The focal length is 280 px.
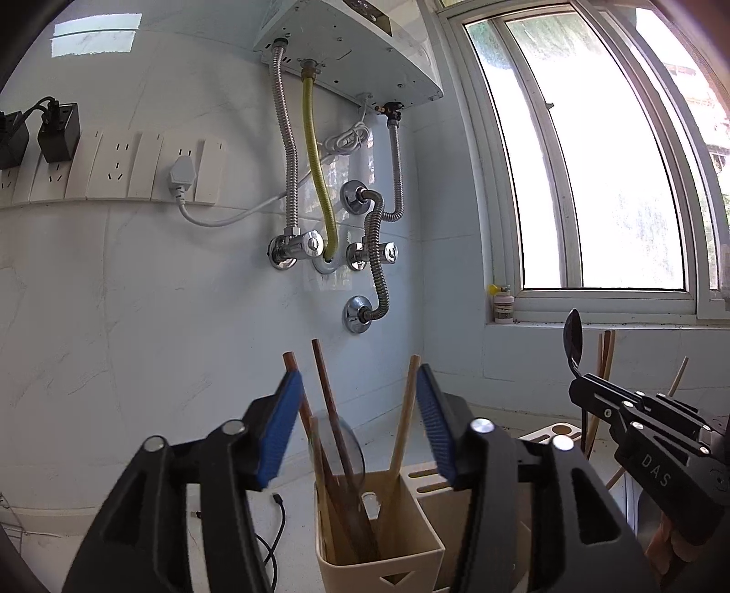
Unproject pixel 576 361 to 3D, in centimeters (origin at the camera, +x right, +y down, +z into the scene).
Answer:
(14.3, 3.6, 14.4)

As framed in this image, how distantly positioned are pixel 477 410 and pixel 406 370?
0.185m

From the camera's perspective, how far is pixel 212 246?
0.985 ft

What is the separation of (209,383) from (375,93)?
557 mm

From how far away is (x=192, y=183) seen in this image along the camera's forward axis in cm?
25.2

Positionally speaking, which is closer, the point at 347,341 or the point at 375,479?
the point at 375,479

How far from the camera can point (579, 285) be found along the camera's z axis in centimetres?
48.2

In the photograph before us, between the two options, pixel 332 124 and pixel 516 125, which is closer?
pixel 332 124

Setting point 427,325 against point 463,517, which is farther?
point 427,325

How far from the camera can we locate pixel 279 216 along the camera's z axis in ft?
1.204

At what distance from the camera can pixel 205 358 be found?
298 millimetres

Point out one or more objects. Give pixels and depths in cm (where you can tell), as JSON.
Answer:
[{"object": "water heater", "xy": [356, 41]}, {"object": "black spoon", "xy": [572, 337], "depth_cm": 14.4}, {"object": "small bottle", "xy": [502, 308], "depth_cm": 53.6}, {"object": "window", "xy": [593, 182]}, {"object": "metal spoon", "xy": [340, 449], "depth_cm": 15.2}, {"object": "cream utensil holder", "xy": [402, 548]}]

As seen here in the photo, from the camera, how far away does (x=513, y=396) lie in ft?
1.634

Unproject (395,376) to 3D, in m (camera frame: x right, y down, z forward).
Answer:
(0.071, 0.146, 0.569)

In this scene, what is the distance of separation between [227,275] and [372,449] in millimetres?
382

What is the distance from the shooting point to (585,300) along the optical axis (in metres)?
0.443

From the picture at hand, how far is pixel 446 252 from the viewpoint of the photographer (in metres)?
0.594

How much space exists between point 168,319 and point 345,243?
0.981ft
